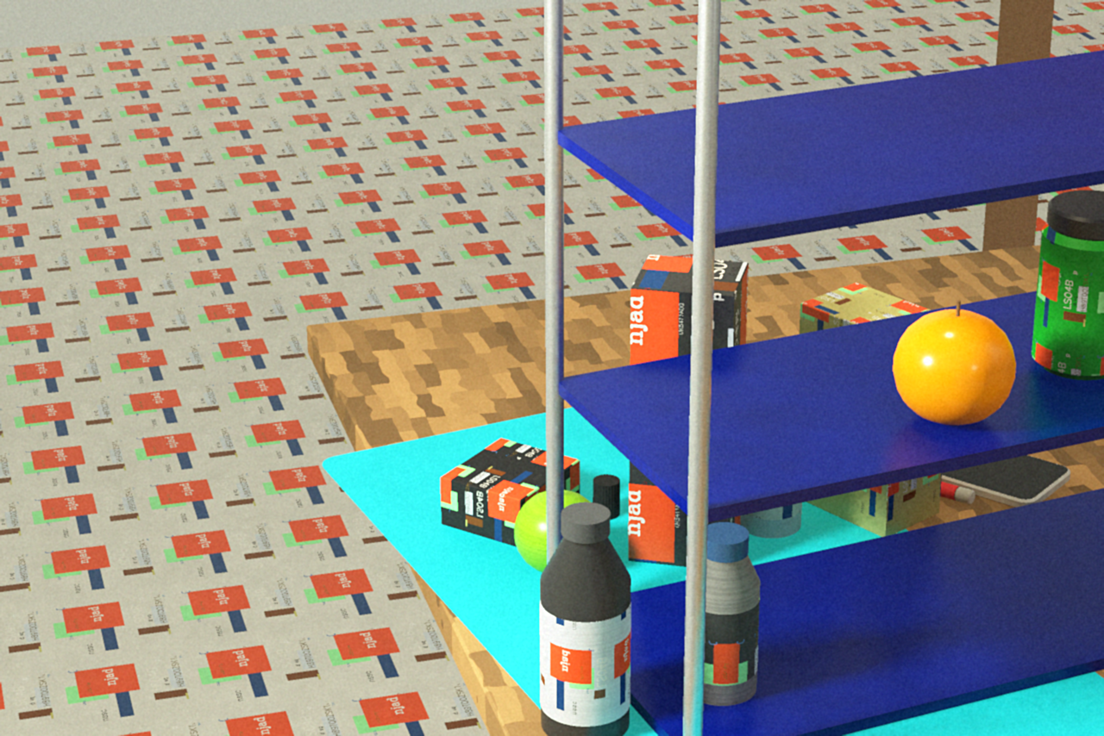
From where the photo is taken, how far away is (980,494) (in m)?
1.846

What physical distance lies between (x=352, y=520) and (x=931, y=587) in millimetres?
2073

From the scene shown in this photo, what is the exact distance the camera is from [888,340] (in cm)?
166.2

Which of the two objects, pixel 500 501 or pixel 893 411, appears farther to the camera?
pixel 500 501

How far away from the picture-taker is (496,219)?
191.91 inches

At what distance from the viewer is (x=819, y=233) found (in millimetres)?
4798

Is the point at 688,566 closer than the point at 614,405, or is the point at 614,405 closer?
the point at 688,566

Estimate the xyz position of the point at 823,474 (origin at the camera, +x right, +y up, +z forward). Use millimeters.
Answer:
(163, -64, 1476)

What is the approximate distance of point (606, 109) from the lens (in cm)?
552.0

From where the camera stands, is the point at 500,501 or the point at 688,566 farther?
the point at 500,501

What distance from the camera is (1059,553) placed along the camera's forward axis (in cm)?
174.6

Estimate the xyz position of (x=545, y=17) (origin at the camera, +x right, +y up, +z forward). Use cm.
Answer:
(-0.4, 21.5, 150.4)

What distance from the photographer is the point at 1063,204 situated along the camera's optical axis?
5.179 ft

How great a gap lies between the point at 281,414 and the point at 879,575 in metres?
2.417

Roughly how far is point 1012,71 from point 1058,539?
0.349m

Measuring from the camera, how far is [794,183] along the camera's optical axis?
1441 millimetres

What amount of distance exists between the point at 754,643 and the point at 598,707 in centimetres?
11.0
